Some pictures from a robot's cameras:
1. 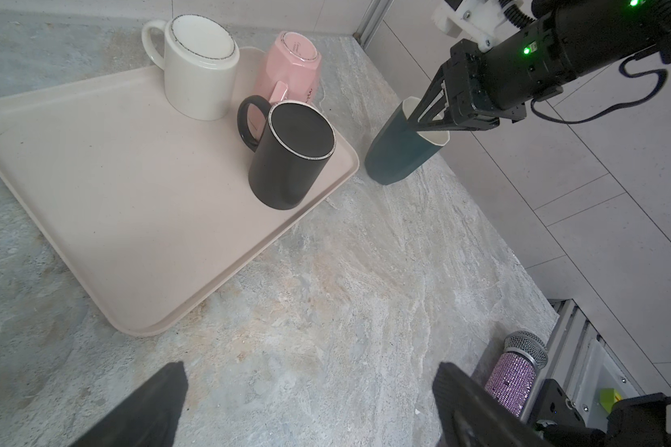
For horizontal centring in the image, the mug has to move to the right.
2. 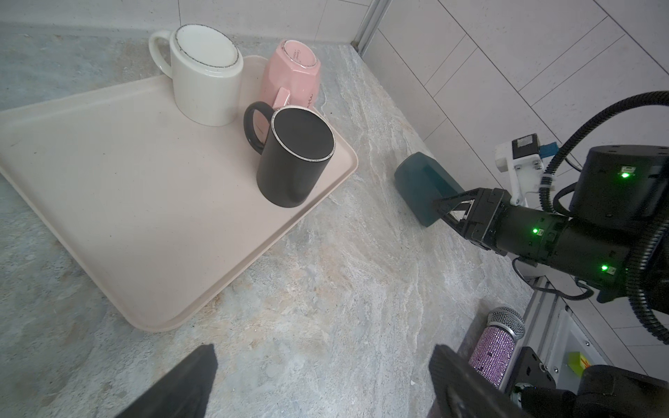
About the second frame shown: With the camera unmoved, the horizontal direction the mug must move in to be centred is right.
